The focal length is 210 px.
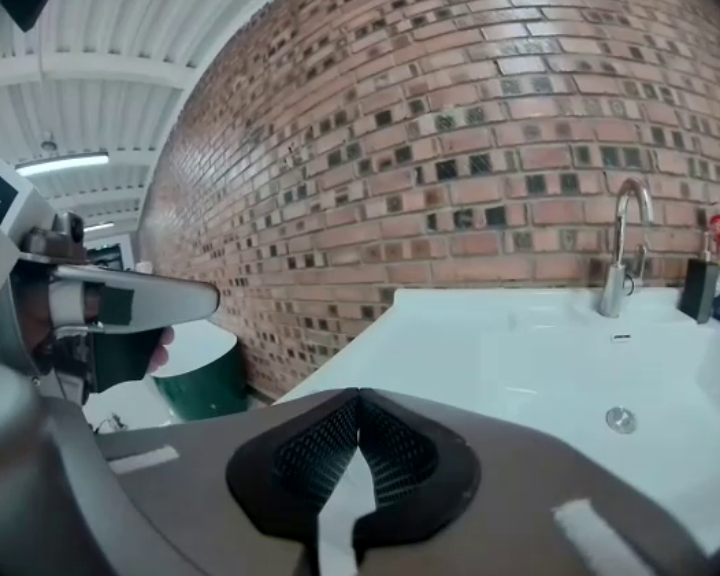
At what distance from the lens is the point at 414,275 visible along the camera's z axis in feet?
1.74

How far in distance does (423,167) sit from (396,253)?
0.23 metres

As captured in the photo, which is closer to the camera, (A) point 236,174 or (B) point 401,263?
(B) point 401,263

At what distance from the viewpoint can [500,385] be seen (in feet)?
0.80

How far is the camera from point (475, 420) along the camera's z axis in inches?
2.48

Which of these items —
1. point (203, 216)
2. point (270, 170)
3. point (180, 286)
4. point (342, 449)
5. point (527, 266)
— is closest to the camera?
point (342, 449)

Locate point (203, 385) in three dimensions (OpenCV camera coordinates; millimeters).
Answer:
(-838, 524, 881)

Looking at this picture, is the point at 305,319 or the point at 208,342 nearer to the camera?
the point at 305,319

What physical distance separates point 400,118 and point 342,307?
0.58 meters

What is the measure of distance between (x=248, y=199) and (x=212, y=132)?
63.3 cm

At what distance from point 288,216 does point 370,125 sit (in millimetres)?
417

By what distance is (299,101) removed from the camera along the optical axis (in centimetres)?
55.4

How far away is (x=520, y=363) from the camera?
10.27 inches

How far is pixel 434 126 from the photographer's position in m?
0.40

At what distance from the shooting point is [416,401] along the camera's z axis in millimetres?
84

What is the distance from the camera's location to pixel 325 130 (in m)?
0.54

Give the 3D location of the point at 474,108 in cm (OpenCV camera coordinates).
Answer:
(26.3, -41.0, 34.1)

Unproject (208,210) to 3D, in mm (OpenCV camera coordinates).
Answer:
(-921, -474, 1035)

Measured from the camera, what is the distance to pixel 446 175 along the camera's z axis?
0.42 m

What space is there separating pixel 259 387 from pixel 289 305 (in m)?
0.84

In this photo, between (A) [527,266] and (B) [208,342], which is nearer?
(A) [527,266]

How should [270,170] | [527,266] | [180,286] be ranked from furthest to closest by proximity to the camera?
1. [270,170]
2. [527,266]
3. [180,286]

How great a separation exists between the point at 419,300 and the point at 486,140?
0.41m
